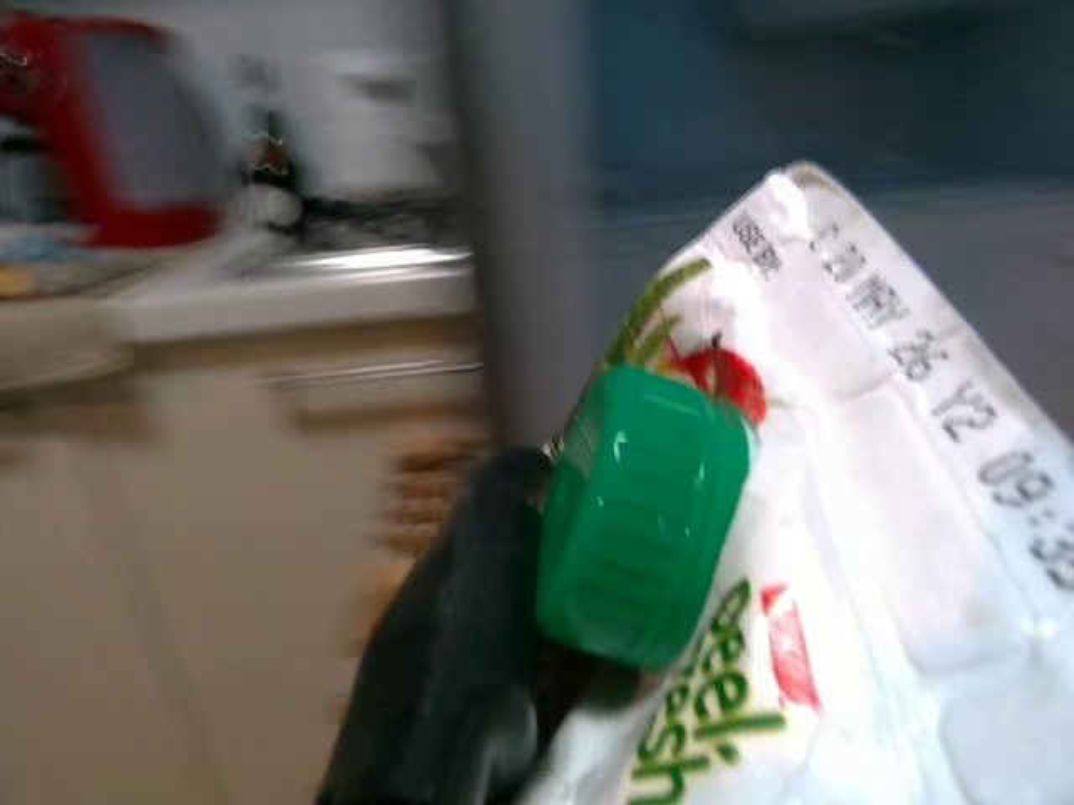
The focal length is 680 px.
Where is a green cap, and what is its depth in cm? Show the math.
Location: (655, 460)
Opposite edges: (592, 653), (679, 383)
Size in the image = sqrt((679 - 592)^2 + (653 - 383)^2) = 284 px
Actual size: about 2.6 cm
Depth = focal length * actual size / size in the image = 680 * 2.6 / 284 = 6.2 cm
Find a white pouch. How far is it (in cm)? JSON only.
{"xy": [948, 527], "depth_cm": 6.4}
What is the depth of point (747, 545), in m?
0.065
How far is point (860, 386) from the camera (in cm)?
7.2
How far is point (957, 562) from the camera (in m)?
0.063
